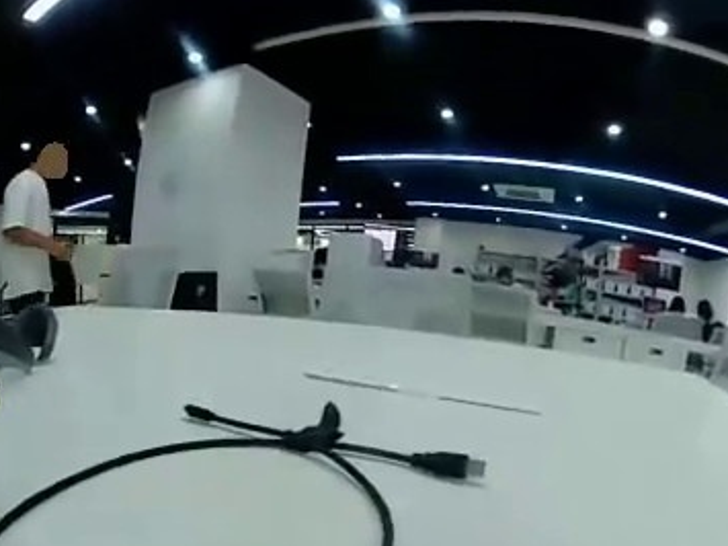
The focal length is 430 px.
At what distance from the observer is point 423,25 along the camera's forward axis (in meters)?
2.852

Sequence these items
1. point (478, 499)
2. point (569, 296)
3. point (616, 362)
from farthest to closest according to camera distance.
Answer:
1. point (569, 296)
2. point (616, 362)
3. point (478, 499)

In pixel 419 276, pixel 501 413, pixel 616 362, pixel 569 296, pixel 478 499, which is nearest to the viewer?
pixel 478 499

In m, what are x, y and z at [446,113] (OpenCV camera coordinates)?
(0.794, -1.669, 4.186)

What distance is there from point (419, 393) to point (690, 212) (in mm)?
6307

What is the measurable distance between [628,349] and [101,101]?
448.6cm

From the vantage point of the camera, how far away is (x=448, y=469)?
25.7cm

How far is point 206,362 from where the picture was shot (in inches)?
22.88

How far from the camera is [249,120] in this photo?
9.869 ft

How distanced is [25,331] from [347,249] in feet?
7.180

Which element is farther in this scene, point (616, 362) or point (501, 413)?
point (616, 362)

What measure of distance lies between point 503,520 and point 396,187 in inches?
237.48

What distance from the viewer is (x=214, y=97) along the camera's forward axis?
2.899 m

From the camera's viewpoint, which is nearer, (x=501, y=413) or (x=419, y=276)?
(x=501, y=413)

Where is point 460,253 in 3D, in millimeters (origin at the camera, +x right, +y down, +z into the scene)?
(1288, -291, 5782)

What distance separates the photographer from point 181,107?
117.94 inches

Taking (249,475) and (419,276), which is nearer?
(249,475)

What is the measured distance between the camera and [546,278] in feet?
17.460

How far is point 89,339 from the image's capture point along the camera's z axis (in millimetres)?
738

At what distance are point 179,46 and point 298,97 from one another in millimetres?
1160

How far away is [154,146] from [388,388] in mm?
3299

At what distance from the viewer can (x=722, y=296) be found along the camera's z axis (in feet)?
14.692

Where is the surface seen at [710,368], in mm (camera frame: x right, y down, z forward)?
(1953, 393, 1832)
